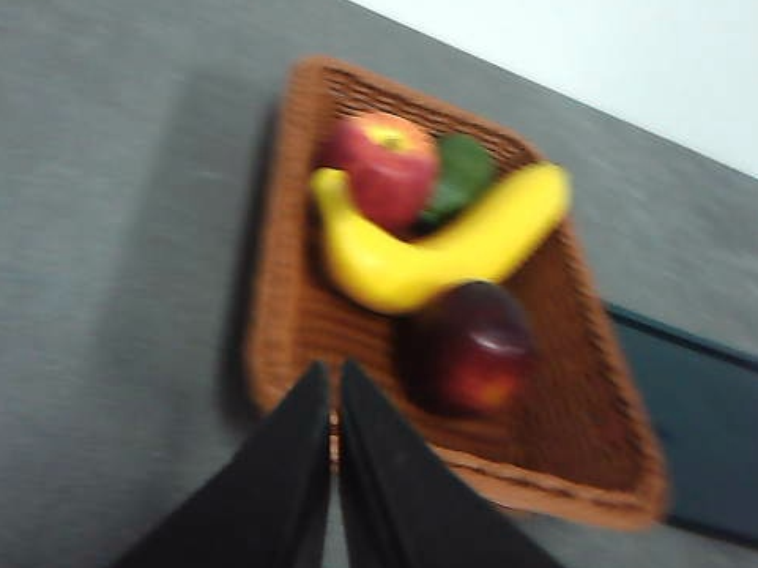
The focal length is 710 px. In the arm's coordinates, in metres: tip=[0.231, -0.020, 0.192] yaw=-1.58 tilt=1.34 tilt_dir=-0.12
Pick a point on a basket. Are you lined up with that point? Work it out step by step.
Basket: at (293, 242)
Going straight down, the gripper lands: below the picture
Gap right in the picture ≈ 0.023 m
Gap up in the picture ≈ 0.175 m
Picture right, in the arm's axes = (cos(yaw), sin(yaw)) = (cos(-1.58), sin(-1.58)) = (-0.009, -1.000)
Picture up, in the arm's axes = (-sin(yaw), cos(yaw)) = (1.000, -0.009)
Move = gap right * picture right + gap up * picture up = 0.023 * (-0.009, -1.000) + 0.175 * (1.000, -0.009) = (0.175, -0.025) m
Target = tip + move = (0.231, -0.020) + (0.175, -0.025) = (0.406, -0.045) m
Length of the move = sqrt(0.175^2 + (-0.025)^2) = 0.177 m
Lined up (within 0.02 m)? 0.177 >= 0.02, so no
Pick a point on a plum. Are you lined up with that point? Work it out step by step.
Plum: at (473, 346)
Going straight down, the gripper lands: below the picture
Gap right in the picture ≈ 0.116 m
Gap up in the picture ≈ 0.151 m
Picture right, in the arm's axes = (cos(yaw), sin(yaw)) = (cos(-1.58), sin(-1.58)) = (-0.009, -1.000)
Picture up, in the arm's axes = (-sin(yaw), cos(yaw)) = (1.000, -0.009)
Move = gap right * picture right + gap up * picture up = 0.116 * (-0.009, -1.000) + 0.151 * (1.000, -0.009) = (0.150, -0.117) m
Target = tip + move = (0.231, -0.020) + (0.150, -0.117) = (0.381, -0.137) m
Length of the move = sqrt(0.150^2 + (-0.117)^2) = 0.190 m
Lined up (within 0.02 m)? 0.190 >= 0.02, so no
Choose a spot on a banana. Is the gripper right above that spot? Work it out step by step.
Banana: at (442, 248)
Going straight down, the gripper lands: below the picture
Gap right in the picture ≈ 0.112 m
Gap up in the picture ≈ 0.225 m
Picture right, in the arm's axes = (cos(yaw), sin(yaw)) = (cos(-1.58), sin(-1.58)) = (-0.009, -1.000)
Picture up, in the arm's axes = (-sin(yaw), cos(yaw)) = (1.000, -0.009)
Move = gap right * picture right + gap up * picture up = 0.112 * (-0.009, -1.000) + 0.225 * (1.000, -0.009) = (0.224, -0.114) m
Target = tip + move = (0.231, -0.020) + (0.224, -0.114) = (0.455, -0.134) m
Length of the move = sqrt(0.224^2 + (-0.114)^2) = 0.251 m
Lined up (within 0.02 m)? 0.251 >= 0.02, so no
